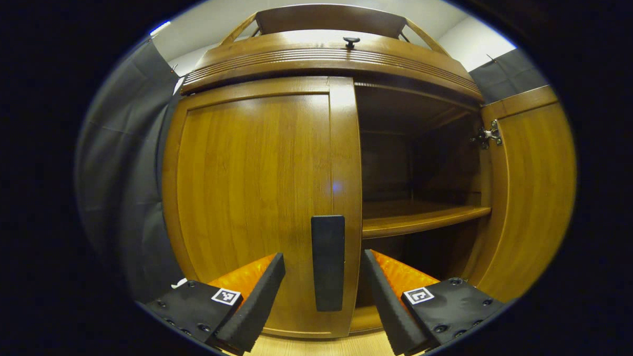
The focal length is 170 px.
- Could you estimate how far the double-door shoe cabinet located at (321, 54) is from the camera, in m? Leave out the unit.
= 0.185
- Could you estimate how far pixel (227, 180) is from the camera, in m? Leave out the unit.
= 0.185
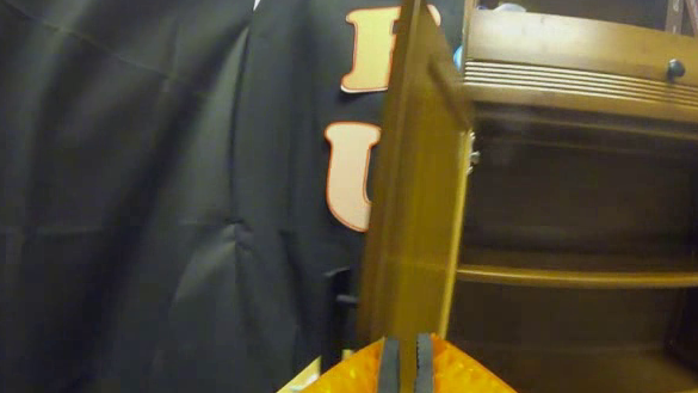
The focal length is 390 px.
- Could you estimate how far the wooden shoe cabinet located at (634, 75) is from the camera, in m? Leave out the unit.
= 0.365
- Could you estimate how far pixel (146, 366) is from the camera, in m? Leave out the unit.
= 0.745
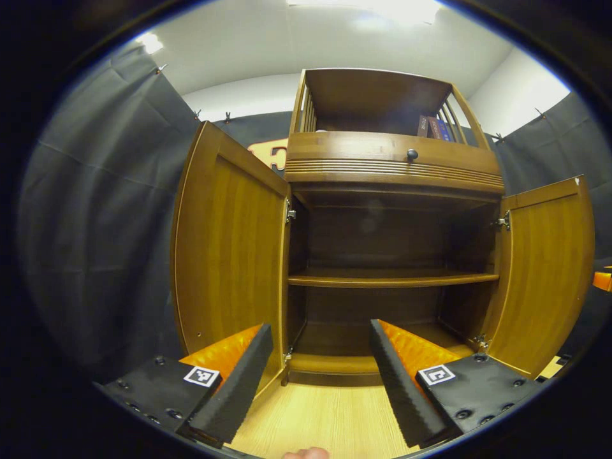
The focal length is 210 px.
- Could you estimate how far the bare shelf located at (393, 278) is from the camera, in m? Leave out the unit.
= 0.419
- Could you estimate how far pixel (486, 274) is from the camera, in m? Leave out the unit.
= 0.366
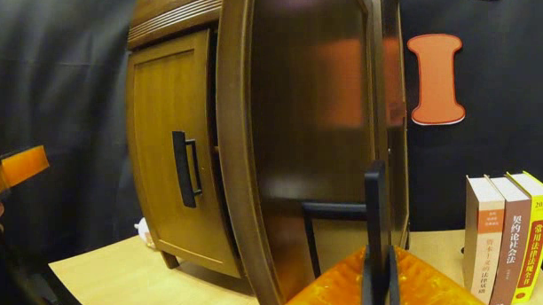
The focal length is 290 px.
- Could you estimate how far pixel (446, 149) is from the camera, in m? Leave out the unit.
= 0.718
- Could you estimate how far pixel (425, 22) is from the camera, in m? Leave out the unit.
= 0.681
